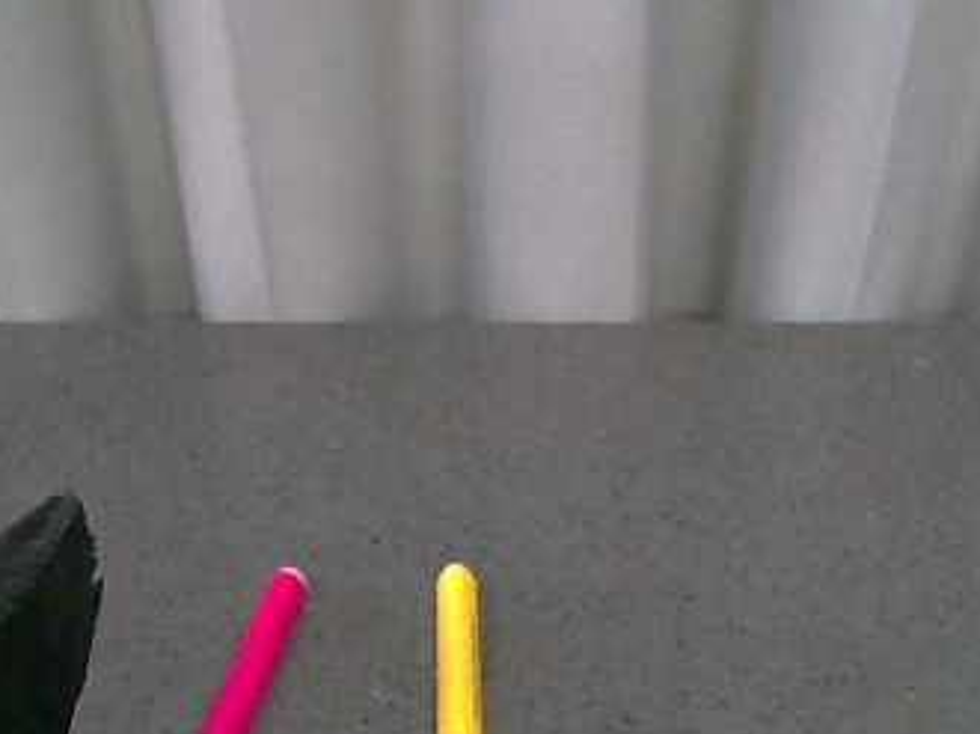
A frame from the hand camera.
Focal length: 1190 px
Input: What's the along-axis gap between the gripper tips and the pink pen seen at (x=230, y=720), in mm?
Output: 196mm
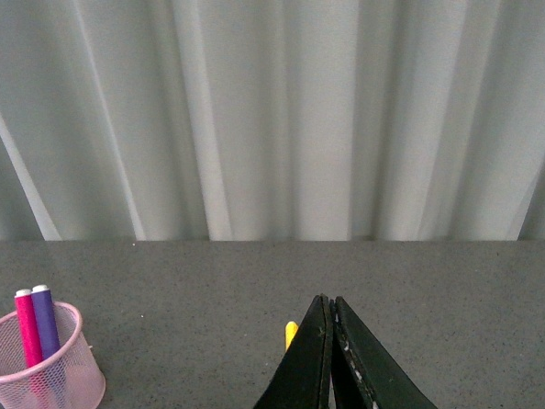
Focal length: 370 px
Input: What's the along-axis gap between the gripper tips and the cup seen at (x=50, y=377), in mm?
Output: 124mm
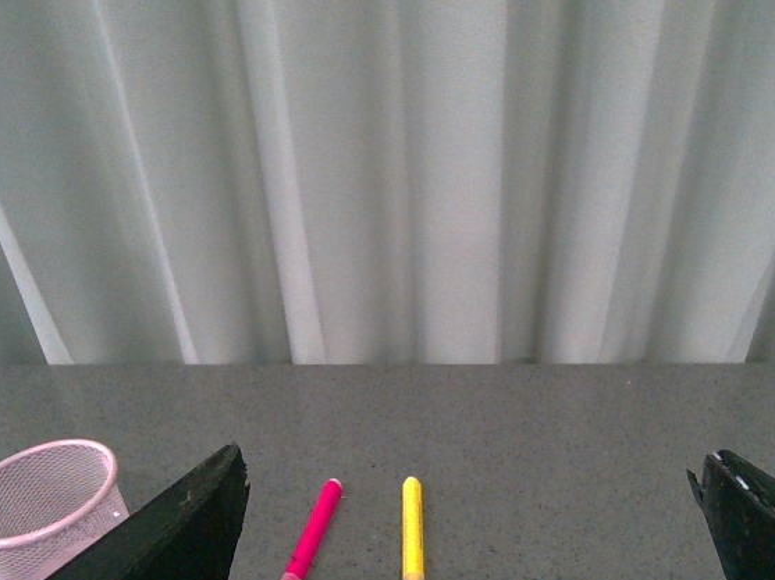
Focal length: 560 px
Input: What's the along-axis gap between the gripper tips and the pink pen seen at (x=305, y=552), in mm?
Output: 195mm
